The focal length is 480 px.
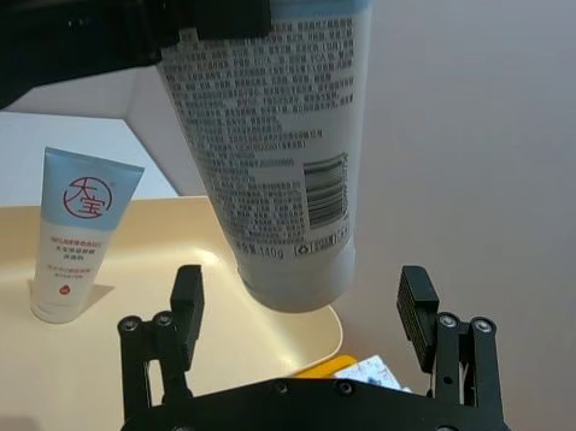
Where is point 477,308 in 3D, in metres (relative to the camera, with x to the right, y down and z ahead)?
(0.154, 0.076, 0.393)

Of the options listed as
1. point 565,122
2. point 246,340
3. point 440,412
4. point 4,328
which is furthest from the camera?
point 246,340

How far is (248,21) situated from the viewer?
92 millimetres

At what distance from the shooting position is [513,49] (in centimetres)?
35.6

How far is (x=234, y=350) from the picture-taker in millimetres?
505

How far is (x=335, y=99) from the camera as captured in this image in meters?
0.112

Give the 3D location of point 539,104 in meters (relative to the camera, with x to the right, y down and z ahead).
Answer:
(0.185, -0.082, 0.348)

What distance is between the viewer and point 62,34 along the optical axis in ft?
0.313

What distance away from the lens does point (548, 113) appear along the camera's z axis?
34.4cm

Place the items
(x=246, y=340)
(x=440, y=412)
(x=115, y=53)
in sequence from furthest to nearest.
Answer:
(x=246, y=340)
(x=440, y=412)
(x=115, y=53)

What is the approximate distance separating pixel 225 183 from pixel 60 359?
1.191ft

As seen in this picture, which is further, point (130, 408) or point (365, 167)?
point (365, 167)

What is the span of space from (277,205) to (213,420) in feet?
0.191

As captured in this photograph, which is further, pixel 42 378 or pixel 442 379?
pixel 42 378

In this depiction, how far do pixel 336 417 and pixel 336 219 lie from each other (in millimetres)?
57

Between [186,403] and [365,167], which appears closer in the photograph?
[186,403]

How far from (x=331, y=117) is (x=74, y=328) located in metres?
0.415

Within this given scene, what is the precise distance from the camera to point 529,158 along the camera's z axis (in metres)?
0.356

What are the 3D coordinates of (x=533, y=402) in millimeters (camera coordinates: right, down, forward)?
(184, 141, 368)

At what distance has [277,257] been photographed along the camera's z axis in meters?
0.155

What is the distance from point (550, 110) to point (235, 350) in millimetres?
367

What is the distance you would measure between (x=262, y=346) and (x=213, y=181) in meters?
0.416

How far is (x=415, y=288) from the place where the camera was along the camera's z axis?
0.164 metres
